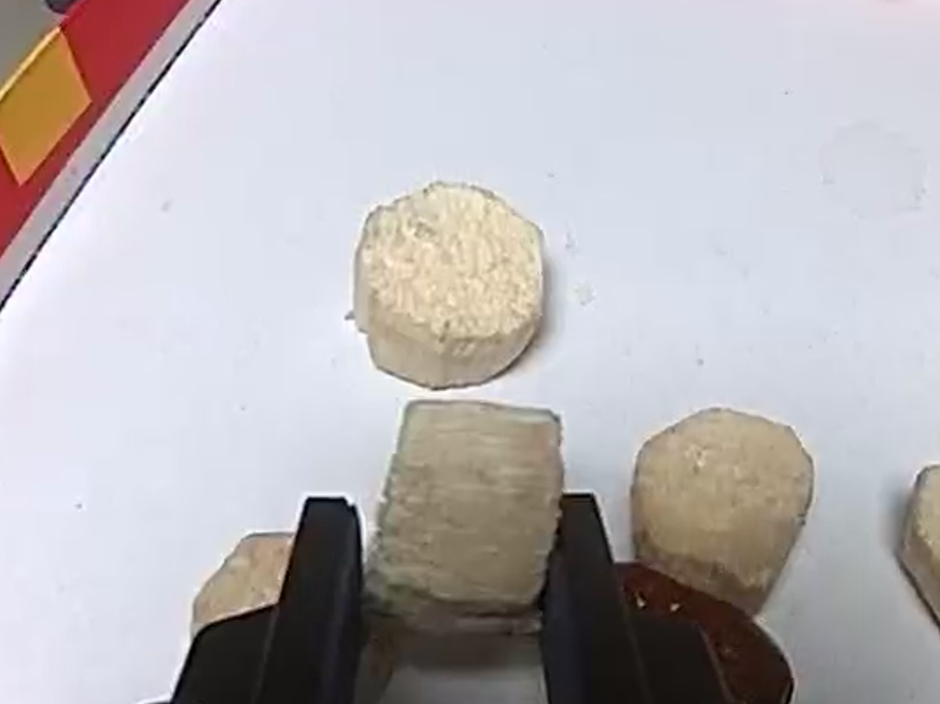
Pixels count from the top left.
the pale cane chunk physical width	2 cm.
the pale cane chunk distance from lens	11 cm.
